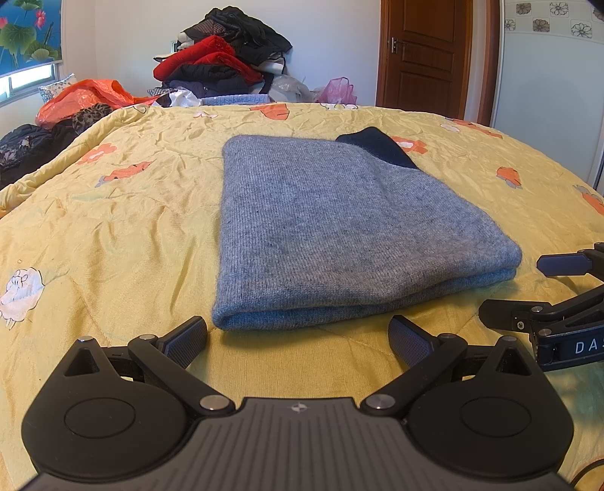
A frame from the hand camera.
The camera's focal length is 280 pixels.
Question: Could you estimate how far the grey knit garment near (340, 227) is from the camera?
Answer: Around 180 mm.

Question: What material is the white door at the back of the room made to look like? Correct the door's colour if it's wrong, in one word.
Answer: Brown

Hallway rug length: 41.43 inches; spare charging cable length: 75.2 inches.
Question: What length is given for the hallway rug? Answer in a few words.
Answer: 41.43 inches

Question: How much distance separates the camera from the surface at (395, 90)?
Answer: It's 2037 mm away.

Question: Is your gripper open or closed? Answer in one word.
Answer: Open

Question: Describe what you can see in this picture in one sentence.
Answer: A folded grey knitted garment lies on a yellow patterned bedspread in front of my gripper, with another gripper at the right and a pile of clothes and bags in the background near a door.

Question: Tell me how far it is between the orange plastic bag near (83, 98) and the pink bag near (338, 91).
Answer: Roughly 1718 mm in a straight line.

